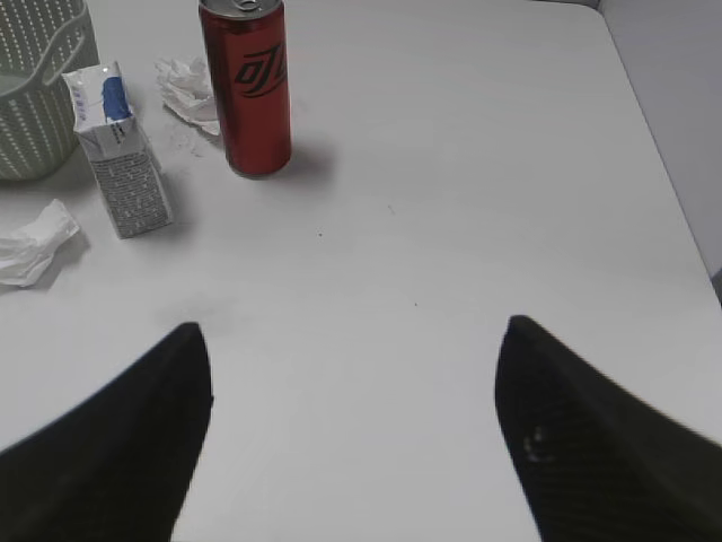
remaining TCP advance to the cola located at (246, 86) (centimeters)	32
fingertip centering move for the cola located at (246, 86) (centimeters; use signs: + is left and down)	8, -1
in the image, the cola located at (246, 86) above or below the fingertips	above
